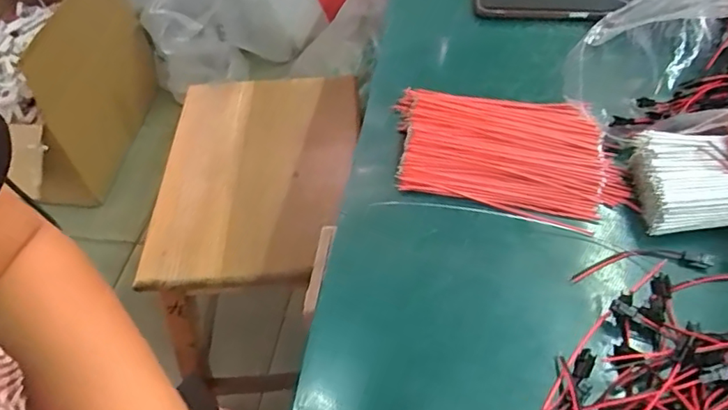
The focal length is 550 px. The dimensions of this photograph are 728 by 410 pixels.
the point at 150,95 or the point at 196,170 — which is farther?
the point at 150,95

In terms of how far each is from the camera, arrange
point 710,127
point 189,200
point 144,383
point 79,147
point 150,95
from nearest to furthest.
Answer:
1. point 144,383
2. point 710,127
3. point 189,200
4. point 79,147
5. point 150,95

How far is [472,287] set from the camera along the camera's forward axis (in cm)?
36.2

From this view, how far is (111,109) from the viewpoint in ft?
4.646

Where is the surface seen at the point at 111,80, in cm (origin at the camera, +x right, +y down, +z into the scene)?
(-65.1, -32.0, 141.8)

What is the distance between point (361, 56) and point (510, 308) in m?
1.043

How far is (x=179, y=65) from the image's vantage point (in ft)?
4.589

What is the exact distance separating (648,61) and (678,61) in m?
0.038

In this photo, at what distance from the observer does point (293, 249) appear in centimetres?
63.9

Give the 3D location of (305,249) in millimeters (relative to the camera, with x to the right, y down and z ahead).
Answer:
(-67, 51, 638)

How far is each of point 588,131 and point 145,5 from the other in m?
1.470

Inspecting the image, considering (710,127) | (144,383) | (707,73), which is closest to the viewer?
(144,383)

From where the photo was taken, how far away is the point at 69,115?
1.342m

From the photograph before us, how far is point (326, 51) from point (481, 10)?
2.909 feet

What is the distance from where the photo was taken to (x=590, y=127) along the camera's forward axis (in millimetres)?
419

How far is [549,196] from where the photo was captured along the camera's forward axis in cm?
40.1

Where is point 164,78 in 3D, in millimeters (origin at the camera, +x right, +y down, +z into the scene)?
(-566, -359, 1562)

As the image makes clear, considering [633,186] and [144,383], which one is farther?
[633,186]

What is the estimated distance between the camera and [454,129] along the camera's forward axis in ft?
1.395

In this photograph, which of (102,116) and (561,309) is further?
(102,116)

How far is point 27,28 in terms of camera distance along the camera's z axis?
4.203ft

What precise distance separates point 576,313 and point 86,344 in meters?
0.285

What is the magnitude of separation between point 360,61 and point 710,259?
3.455 ft
